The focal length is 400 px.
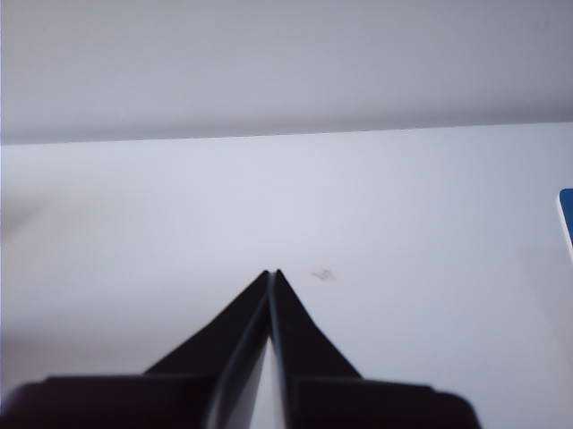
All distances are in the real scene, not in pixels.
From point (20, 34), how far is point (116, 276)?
15.29 inches

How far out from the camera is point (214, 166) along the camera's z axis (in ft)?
1.602

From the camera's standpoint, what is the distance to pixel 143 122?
593 millimetres

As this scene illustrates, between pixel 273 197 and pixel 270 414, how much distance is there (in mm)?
226

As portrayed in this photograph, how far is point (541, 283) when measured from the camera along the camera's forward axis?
0.973 feet

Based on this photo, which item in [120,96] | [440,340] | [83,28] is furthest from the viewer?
[120,96]

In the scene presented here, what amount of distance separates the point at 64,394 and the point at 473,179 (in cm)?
41.2

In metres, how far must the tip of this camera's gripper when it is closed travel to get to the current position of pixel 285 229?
0.243

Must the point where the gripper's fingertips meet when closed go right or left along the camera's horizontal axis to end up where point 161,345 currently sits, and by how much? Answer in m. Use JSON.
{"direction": "left", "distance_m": 0.089}

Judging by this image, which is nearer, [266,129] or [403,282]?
[403,282]

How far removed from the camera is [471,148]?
0.453 meters

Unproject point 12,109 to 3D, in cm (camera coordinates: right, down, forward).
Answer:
(-41.7, -15.9, 60.3)

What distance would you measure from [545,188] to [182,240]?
1.133ft

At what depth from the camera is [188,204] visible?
1.419 ft

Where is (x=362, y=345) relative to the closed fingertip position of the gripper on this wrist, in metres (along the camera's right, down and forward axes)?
(0.052, 0.067, 0.137)

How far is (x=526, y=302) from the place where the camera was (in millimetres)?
285

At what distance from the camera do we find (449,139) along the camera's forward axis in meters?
0.473

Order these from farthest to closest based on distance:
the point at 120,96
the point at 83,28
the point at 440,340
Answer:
the point at 120,96 → the point at 83,28 → the point at 440,340

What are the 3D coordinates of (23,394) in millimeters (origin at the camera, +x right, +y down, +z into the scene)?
(-41, 27, 61)

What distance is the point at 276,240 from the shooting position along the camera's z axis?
36.8 centimetres

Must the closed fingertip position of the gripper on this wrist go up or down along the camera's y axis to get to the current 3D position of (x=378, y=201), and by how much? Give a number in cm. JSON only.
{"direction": "up", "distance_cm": 3.5}

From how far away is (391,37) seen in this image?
47.9 centimetres

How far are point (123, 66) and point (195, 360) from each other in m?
0.546

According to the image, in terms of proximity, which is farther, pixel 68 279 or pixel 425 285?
pixel 68 279

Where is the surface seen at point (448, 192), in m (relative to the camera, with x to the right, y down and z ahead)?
(0.151, -0.023, 0.394)

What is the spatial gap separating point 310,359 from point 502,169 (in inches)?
15.60

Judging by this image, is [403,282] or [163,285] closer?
[403,282]
